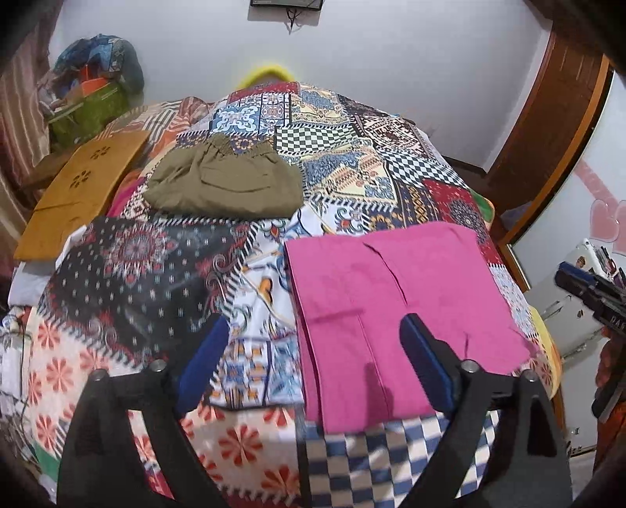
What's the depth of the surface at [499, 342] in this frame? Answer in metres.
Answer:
0.199 metres.
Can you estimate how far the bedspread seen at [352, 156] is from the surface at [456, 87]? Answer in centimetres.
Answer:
171.6 centimetres.
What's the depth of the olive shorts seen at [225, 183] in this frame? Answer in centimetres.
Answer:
35.9 centimetres.
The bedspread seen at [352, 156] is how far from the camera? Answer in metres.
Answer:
0.413 metres.
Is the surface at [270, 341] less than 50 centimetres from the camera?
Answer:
Yes.
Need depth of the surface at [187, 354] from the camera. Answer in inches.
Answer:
2.8 inches.
